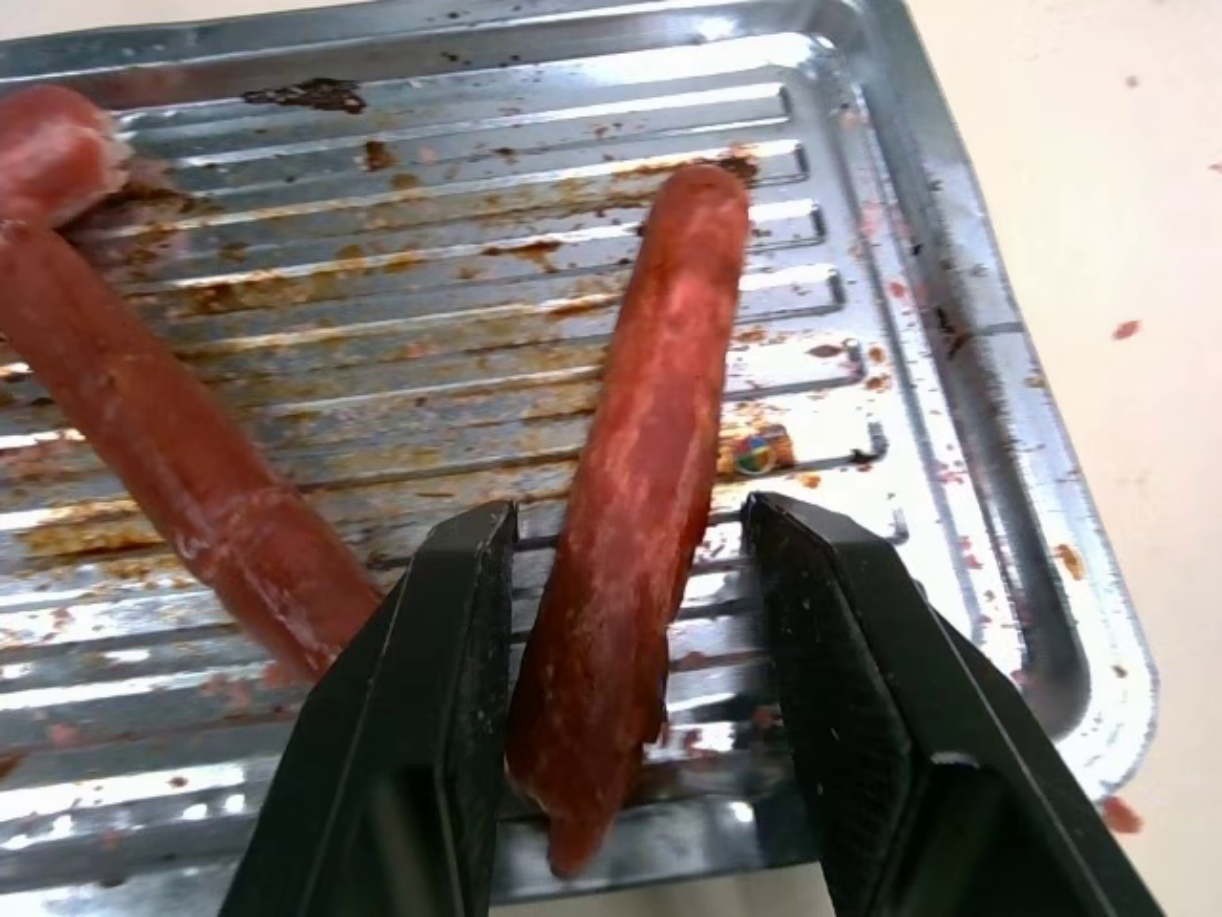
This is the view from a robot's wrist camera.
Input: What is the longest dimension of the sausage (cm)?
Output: Around 9.2 centimeters.
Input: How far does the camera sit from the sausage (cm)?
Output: Around 9.3 centimeters.
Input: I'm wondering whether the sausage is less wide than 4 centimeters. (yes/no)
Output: Yes.
